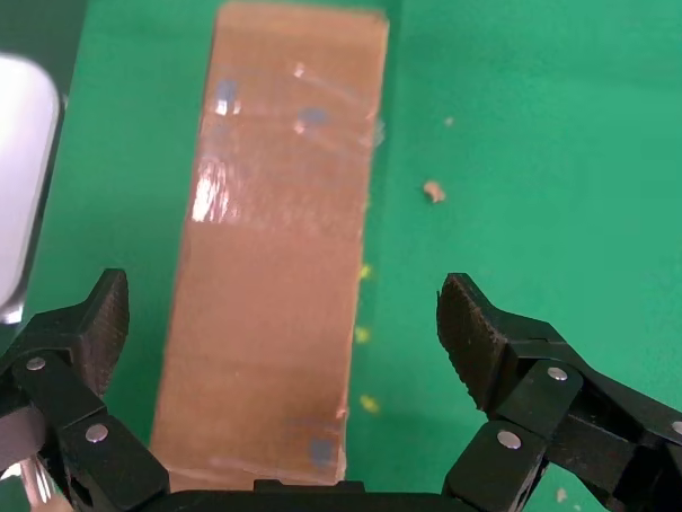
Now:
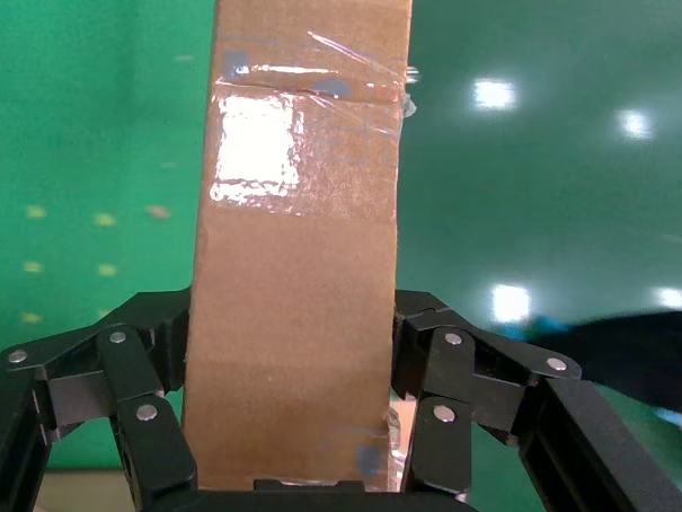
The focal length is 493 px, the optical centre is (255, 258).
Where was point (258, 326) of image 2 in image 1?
moved
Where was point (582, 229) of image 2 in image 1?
out of view
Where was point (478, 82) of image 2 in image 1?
out of view
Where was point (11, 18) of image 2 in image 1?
out of view
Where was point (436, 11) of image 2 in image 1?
out of view
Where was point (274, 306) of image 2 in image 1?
moved
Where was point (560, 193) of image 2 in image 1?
out of view
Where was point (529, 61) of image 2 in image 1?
out of view
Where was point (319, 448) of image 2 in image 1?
moved
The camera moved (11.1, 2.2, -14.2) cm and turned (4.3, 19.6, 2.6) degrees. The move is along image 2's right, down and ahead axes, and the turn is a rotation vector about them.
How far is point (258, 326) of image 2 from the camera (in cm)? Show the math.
Match in image 1: it moved, so can't triangulate
Estimated depth ≈ 12.1 cm
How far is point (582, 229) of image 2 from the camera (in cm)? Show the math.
Match in image 1: out of view, so can't triangulate
Estimated depth ≈ 70.5 cm
